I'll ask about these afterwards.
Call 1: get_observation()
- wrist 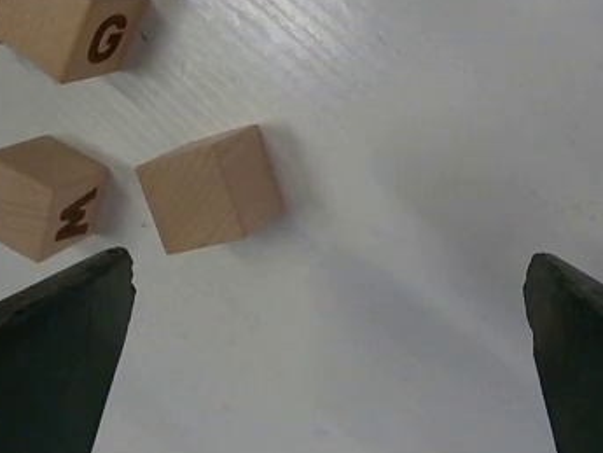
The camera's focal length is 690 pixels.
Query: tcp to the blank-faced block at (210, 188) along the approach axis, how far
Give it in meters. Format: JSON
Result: {"value_m": 0.047}
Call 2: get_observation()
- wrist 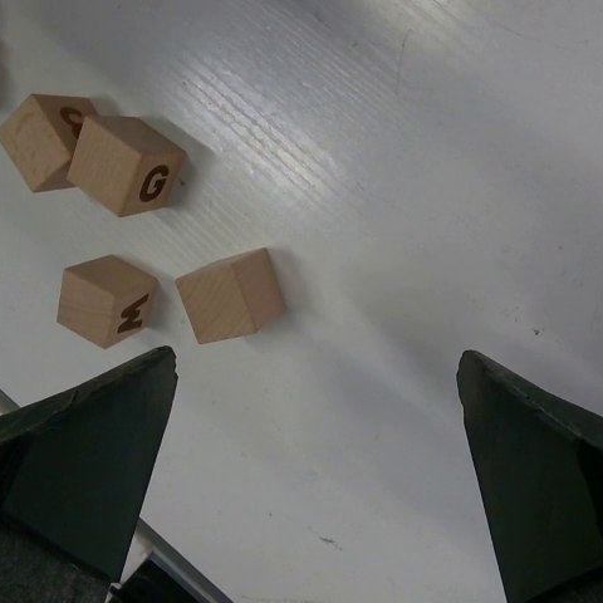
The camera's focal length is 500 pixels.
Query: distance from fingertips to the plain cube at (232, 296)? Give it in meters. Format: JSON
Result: {"value_m": 0.061}
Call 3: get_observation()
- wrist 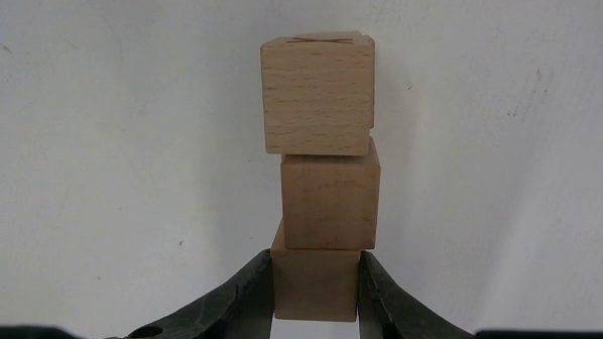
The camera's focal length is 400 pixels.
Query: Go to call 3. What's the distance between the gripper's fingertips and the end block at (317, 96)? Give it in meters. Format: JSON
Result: {"value_m": 0.064}
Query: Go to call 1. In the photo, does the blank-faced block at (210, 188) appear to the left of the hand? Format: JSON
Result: {"value": true}
